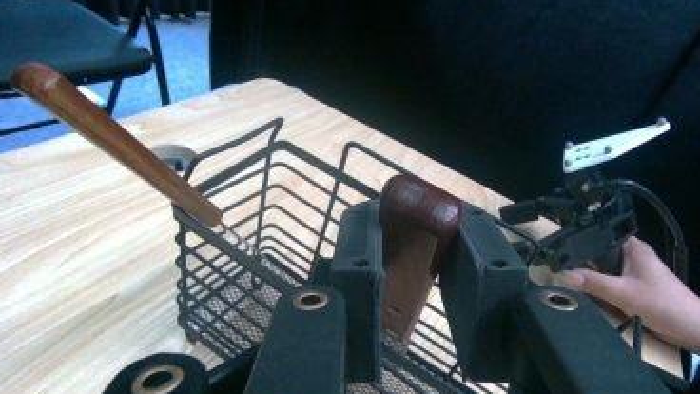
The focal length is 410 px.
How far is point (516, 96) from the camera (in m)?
1.207
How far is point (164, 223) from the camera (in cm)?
34.1
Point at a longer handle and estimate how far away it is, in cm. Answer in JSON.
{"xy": [113, 137], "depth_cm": 13.6}
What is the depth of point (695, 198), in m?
1.040
